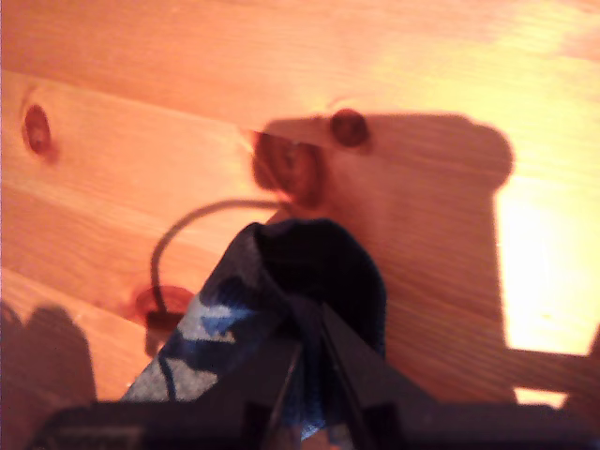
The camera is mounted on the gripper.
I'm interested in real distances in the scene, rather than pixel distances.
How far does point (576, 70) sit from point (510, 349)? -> 9.4 cm
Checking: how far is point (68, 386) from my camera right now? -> 19.7 cm
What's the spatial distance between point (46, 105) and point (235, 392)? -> 18.6 cm
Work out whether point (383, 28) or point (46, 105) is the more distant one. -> point (46, 105)
